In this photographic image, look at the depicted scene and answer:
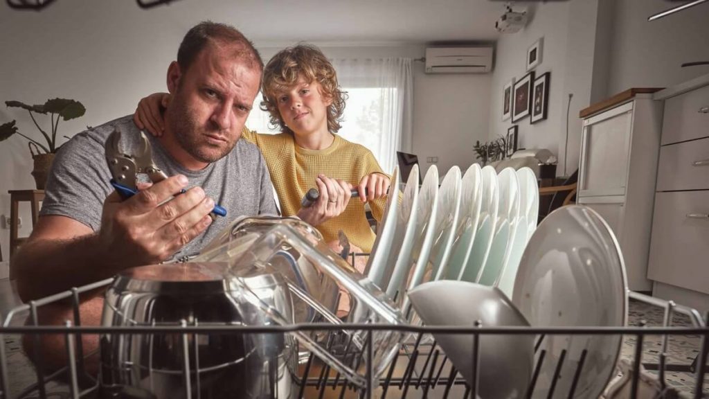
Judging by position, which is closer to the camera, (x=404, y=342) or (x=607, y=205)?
(x=404, y=342)

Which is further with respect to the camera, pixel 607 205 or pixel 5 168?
pixel 5 168

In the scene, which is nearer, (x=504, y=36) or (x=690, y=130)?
(x=690, y=130)

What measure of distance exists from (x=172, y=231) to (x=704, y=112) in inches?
70.8

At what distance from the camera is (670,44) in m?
1.93

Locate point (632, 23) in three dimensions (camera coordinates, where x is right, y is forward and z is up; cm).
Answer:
(170, 229, 107)

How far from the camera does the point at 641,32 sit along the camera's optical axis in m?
2.21

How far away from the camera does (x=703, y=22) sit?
1.74 meters

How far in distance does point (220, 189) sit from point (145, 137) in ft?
1.94

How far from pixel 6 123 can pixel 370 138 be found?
3.51 metres

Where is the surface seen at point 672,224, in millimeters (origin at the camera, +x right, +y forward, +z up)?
(1295, 1522, -100)

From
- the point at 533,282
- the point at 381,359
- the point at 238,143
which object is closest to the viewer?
the point at 381,359

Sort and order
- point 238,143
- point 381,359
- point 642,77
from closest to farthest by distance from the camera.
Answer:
point 381,359
point 238,143
point 642,77

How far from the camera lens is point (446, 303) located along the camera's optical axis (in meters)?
0.20

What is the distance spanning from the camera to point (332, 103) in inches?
46.4

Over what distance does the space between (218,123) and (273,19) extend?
3.68 m

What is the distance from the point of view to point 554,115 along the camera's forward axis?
3.06 metres

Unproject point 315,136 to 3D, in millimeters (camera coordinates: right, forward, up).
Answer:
(-110, 1049, 176)

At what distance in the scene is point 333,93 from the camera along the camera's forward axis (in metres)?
1.09

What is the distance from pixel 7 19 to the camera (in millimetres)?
1904

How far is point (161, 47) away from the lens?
12.9 feet

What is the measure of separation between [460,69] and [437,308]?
16.3 ft

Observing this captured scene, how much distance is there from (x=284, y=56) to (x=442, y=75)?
416cm
